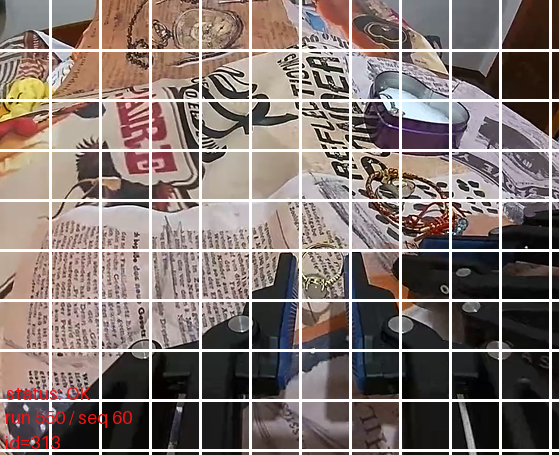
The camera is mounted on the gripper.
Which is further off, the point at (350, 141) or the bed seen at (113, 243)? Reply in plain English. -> Comparing the bed seen at (113, 243) and the point at (350, 141), the more distant object is the point at (350, 141).
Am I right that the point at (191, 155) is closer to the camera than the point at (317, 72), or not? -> Yes.
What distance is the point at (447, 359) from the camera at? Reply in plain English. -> The depth of the point at (447, 359) is 6.4 cm.
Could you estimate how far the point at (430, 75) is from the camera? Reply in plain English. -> Looking through the camera, the point at (430, 75) is about 35.3 cm away.
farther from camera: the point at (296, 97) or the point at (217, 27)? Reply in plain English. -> Out of the point at (296, 97) and the point at (217, 27), the one further from the camera is the point at (217, 27).
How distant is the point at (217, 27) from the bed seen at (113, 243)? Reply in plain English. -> A string stretched from the bed seen at (113, 243) to the point at (217, 27) would measure 48.3 cm.
